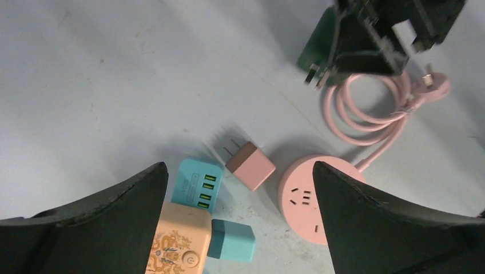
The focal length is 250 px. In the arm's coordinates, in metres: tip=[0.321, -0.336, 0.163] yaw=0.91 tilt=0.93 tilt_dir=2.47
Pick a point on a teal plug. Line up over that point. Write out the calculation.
Teal plug: at (233, 241)
Spot straight below the gripper: (240, 158)
Error right in the image ≈ -0.008 m
Error up in the image ≈ -0.078 m
Image right, in the arm's axes = (cos(yaw), sin(yaw)) = (cos(0.91), sin(0.91)) = (0.614, 0.790)
Image up, in the arm's axes = (-sin(yaw), cos(yaw)) = (-0.790, 0.614)
Move = error right × image right + error up × image up = -0.008 × (0.614, 0.790) + (-0.078) × (-0.790, 0.614) = (0.057, -0.054) m
Target = tip + move = (0.321, -0.336) + (0.057, -0.054) = (0.378, -0.390) m
Distance to move = √(0.057² + (-0.054)²) = 0.079 m
Lined up already (within 0.02 m)? 0.079 ≥ 0.02, so no
